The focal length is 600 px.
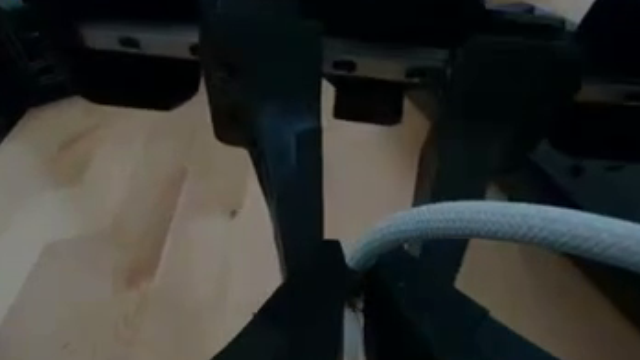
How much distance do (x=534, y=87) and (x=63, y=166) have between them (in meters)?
0.397

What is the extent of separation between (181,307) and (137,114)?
252 mm

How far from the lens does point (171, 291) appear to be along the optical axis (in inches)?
11.79

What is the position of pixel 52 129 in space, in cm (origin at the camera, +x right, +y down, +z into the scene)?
(-24.1, -4.5, 52.5)

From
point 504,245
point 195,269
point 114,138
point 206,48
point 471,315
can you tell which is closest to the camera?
point 471,315

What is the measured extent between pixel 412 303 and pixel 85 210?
0.354m

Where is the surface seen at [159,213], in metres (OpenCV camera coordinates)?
(-0.098, 0.021, 0.361)

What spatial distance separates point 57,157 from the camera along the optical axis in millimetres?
473

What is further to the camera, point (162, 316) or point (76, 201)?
point (76, 201)

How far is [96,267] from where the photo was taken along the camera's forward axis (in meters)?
0.335

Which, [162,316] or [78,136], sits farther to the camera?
[78,136]

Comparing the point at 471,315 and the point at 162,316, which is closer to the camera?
the point at 471,315

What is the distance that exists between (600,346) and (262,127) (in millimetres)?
147

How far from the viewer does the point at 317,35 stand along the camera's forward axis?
5.62 inches

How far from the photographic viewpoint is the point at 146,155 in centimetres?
43.1

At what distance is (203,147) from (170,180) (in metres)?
0.038

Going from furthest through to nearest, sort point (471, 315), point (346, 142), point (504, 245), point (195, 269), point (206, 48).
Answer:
1. point (346, 142)
2. point (195, 269)
3. point (504, 245)
4. point (206, 48)
5. point (471, 315)

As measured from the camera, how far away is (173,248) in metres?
0.328

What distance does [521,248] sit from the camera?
10.18 inches

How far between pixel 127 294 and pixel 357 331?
0.236m

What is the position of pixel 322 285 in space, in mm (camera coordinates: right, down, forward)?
(0, 15, 83)

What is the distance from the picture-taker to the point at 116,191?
1.304 ft

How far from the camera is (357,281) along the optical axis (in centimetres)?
9.5
